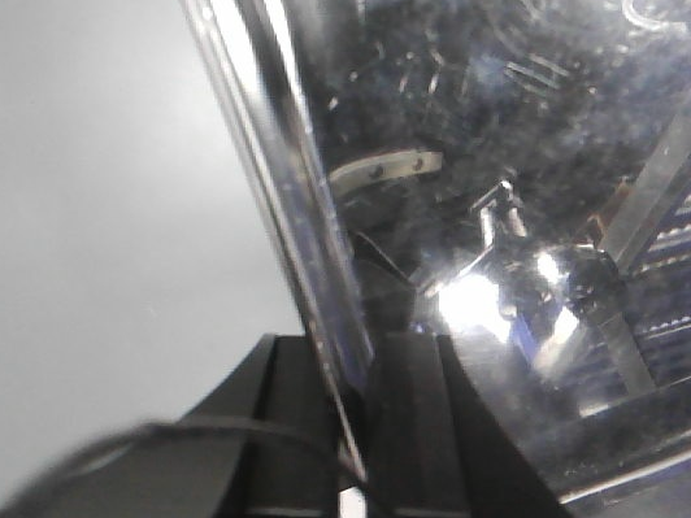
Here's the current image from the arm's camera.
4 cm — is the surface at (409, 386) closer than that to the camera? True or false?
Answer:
false
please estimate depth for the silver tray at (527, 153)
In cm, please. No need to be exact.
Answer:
19 cm
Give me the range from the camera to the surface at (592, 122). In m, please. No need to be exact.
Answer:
0.19 m
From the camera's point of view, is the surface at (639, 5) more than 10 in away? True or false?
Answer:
false
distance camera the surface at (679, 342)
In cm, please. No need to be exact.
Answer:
21 cm
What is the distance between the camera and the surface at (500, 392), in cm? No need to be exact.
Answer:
22 cm
